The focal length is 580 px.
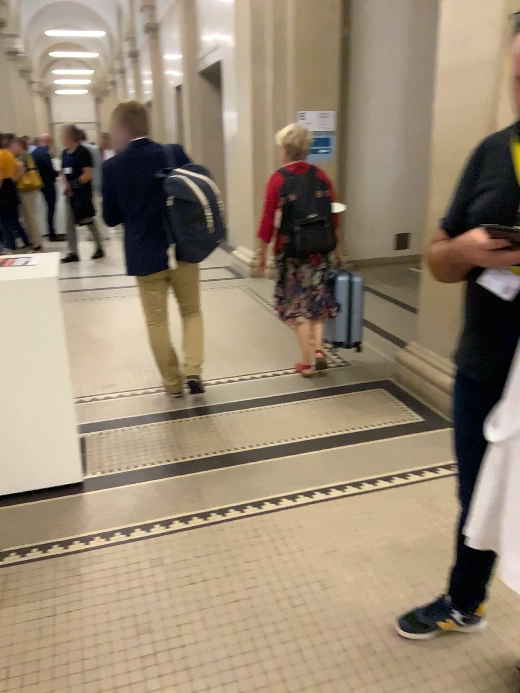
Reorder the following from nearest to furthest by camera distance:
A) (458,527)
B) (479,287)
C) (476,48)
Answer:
(479,287)
(458,527)
(476,48)

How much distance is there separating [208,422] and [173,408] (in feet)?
0.91

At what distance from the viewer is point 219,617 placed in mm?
1930

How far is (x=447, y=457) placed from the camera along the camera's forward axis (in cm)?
286

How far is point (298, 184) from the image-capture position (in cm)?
344

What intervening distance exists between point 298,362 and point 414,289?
1176 mm

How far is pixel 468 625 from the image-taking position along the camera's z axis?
6.06 feet

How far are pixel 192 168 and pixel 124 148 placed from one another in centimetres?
41

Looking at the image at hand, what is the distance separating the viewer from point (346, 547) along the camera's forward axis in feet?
7.41

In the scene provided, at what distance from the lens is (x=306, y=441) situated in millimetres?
3066

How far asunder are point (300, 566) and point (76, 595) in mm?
815

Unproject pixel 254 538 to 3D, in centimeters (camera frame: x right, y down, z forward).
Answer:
(-3, 78, 232)

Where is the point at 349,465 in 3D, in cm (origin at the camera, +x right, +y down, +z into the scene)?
(43, 59, 283)

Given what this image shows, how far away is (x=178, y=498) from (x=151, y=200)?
1582 millimetres

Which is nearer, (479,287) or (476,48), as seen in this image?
(479,287)

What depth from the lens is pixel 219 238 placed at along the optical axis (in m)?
3.20

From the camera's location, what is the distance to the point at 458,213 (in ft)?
4.87

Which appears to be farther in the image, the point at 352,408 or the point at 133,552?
the point at 352,408

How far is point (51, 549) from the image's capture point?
7.54ft

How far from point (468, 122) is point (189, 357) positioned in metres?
2.02

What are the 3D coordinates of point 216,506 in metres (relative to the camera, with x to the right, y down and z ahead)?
(-0.19, 0.71, 2.53)

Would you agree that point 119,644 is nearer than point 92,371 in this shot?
Yes

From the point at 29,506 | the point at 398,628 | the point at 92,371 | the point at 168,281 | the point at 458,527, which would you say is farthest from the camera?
the point at 92,371
